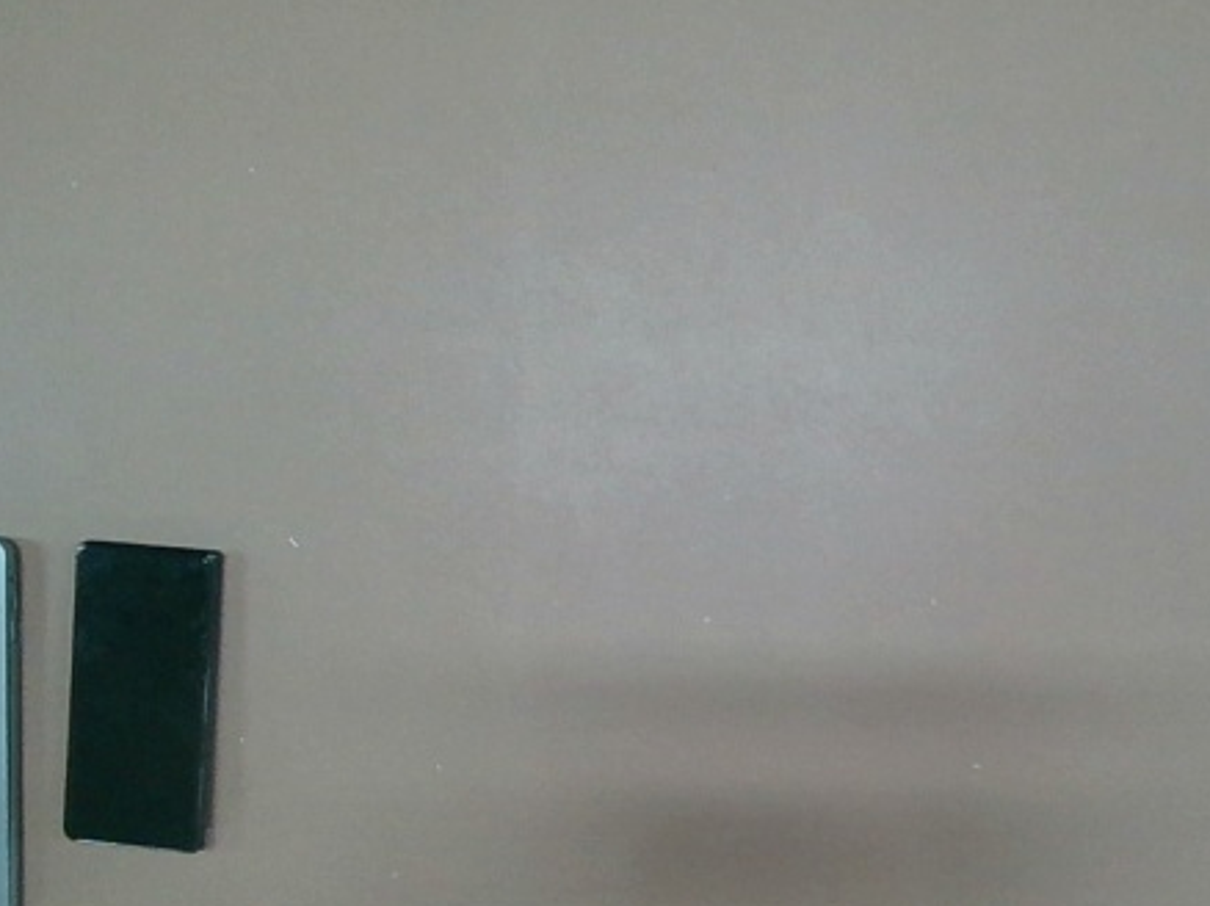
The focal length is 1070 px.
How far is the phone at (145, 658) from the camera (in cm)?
55.7
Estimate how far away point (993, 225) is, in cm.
52.3
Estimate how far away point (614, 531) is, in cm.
54.0
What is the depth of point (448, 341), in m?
0.534
